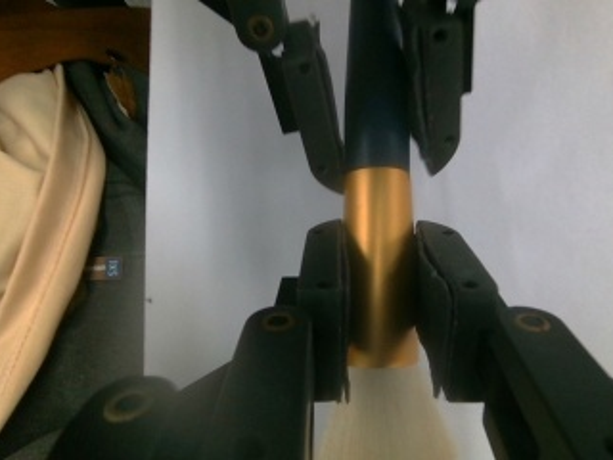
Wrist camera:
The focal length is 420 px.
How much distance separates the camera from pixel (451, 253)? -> 7.8 cm
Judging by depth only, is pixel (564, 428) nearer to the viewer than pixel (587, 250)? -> yep
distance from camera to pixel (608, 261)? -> 13.0 cm
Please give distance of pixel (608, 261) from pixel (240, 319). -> 13.2 cm
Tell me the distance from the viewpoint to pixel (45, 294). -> 22.8 cm
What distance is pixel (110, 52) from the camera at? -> 32.5 cm
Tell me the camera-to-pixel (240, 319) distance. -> 16.2 cm
